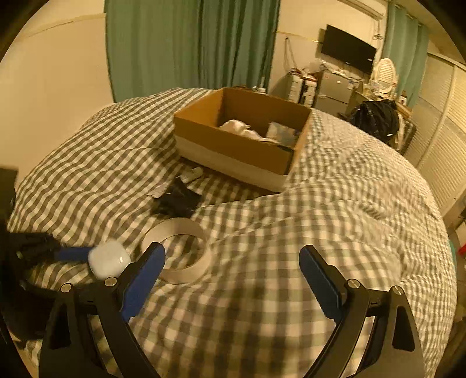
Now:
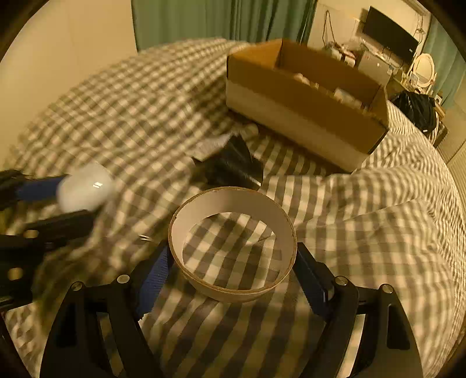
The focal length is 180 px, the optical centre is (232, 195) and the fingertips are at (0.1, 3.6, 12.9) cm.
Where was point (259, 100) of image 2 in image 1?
[200, 149]
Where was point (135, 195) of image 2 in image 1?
[113, 223]
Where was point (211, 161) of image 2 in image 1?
[160, 199]
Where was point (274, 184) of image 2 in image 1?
[208, 210]
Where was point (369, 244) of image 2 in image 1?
[269, 242]
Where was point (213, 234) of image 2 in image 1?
[166, 247]
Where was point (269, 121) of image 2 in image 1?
[210, 164]
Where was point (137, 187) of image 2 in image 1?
[114, 219]
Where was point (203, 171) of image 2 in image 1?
[158, 206]
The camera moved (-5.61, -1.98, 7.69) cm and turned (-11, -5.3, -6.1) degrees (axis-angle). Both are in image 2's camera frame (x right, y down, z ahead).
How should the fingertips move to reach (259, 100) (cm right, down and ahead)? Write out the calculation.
In image 1: (200, 149)
Lens distortion: too large to triangulate
Depth ≈ 21.3 cm
Right of the camera ≈ 3.5 cm
Down from the camera ≈ -12.6 cm
From the fingertips = (right, down, depth) − fingertips = (3.5, -12.6, 21.3) − (0.1, 3.6, 12.9) = (3.4, -16.2, 8.4) cm
Would closing now pinch that exact spot? no
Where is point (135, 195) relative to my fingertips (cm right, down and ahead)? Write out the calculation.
In image 1: (113, 223)
Lens distortion: too large to triangulate
Depth ≈ 14.4 cm
Right of the camera ≈ -8.6 cm
Down from the camera ≈ 0.0 cm
From the fingertips = (right, down, depth) − fingertips = (-8.6, 0.0, 14.4) − (0.1, 3.6, 12.9) = (-8.7, -3.6, 1.5) cm
Would closing now pinch that exact spot? no
